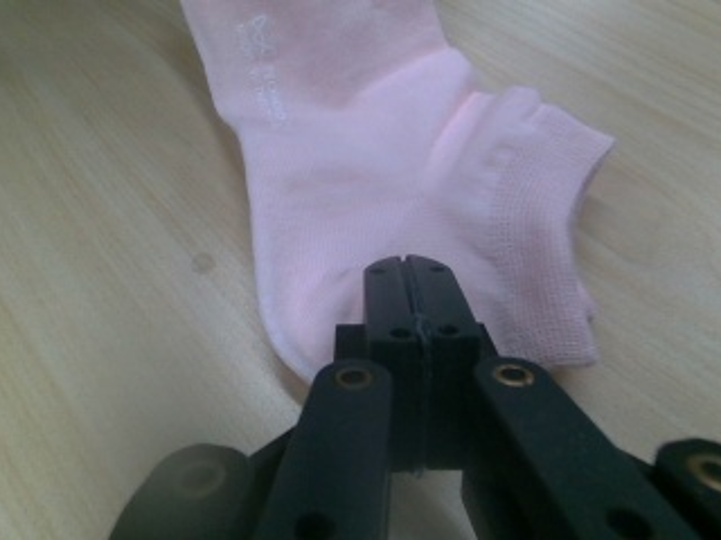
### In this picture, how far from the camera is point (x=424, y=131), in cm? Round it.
13 cm.

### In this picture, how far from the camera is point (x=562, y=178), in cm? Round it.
10 cm.

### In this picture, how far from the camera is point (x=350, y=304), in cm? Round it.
10 cm.

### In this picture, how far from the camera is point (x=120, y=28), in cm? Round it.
19 cm.

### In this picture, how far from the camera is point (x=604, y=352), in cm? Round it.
11 cm.

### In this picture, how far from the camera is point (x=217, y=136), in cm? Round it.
15 cm.

